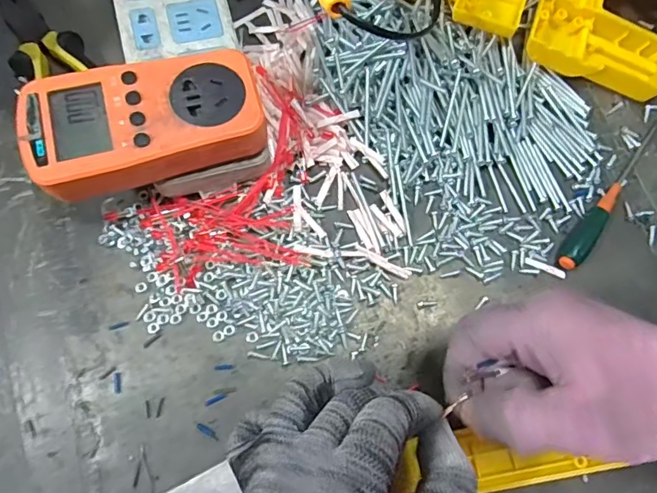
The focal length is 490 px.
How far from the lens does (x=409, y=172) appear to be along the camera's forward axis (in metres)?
0.34

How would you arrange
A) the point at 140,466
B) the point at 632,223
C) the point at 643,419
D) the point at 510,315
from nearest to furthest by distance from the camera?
the point at 643,419, the point at 510,315, the point at 140,466, the point at 632,223

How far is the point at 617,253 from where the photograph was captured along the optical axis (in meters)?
0.34

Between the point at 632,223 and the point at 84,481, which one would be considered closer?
the point at 84,481

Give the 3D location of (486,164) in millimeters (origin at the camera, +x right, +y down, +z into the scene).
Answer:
(115, -60, 343)

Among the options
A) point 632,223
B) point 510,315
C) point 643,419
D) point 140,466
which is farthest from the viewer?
point 632,223

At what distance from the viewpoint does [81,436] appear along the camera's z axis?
0.32 metres

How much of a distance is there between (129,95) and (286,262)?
0.14m

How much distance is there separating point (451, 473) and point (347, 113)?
0.765 ft

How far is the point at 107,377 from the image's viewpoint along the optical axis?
320 millimetres

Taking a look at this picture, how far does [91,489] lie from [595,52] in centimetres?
45.8

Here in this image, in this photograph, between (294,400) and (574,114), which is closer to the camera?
(294,400)

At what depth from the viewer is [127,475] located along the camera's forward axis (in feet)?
1.01

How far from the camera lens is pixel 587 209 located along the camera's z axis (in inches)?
13.44

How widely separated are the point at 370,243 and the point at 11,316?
23.4 cm

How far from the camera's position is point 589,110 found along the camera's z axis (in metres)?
0.35

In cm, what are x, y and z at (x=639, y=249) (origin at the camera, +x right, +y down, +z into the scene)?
(22.5, 0.2, 33.8)

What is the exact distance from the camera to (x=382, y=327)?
0.33 meters

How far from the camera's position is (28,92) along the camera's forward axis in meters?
0.28

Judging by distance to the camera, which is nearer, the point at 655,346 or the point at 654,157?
the point at 655,346

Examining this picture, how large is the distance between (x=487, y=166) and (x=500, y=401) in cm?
18.1

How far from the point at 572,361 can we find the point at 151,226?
0.26 m

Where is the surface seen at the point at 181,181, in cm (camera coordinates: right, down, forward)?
(-9.2, -4.2, 31.5)
